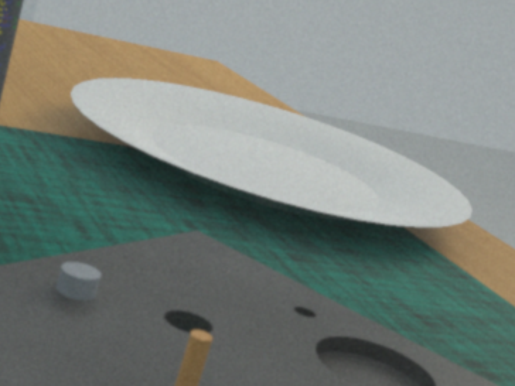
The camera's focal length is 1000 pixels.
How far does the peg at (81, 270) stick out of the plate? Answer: 0.8 cm.
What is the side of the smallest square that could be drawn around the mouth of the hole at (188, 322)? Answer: 1.8 cm.
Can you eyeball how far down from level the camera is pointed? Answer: 15°.
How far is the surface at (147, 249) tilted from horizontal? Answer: 0°.
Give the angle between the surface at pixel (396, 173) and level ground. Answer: 15°.
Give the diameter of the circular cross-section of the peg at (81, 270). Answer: 1.4 cm.
